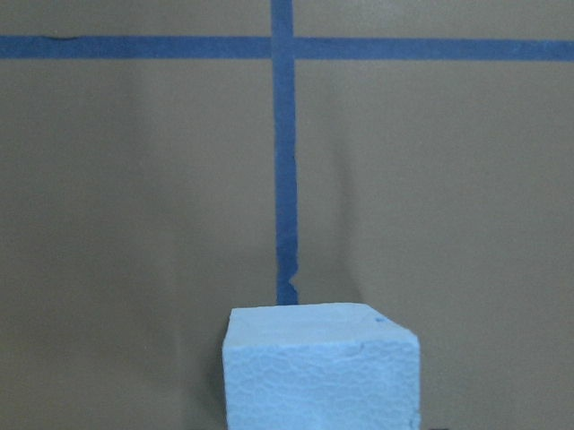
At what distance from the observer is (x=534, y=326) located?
19.6cm

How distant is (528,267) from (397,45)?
120 mm

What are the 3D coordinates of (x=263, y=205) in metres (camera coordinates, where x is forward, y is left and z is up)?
(0.186, 0.011, 0.005)

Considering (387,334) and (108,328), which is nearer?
(387,334)

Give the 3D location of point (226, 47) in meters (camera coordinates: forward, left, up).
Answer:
(0.184, 0.027, 0.075)

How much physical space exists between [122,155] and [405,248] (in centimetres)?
13.3

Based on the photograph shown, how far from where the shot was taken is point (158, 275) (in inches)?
7.19

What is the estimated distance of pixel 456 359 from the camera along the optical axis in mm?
193

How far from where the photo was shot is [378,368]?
0.13 m

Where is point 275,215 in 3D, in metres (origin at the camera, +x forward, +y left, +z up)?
(0.186, 0.005, 0.001)

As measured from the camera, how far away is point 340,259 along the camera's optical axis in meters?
0.19

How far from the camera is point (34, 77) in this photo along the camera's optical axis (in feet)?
0.58

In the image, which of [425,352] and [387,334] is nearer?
[387,334]

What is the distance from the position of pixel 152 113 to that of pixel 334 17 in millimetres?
92

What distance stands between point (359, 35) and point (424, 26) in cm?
3.1

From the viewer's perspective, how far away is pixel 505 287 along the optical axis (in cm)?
19.5

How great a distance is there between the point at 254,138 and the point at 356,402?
114mm

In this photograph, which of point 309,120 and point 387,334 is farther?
point 309,120

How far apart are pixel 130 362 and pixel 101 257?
4.8 centimetres

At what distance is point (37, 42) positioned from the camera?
0.18 metres

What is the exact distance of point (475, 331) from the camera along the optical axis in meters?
0.19
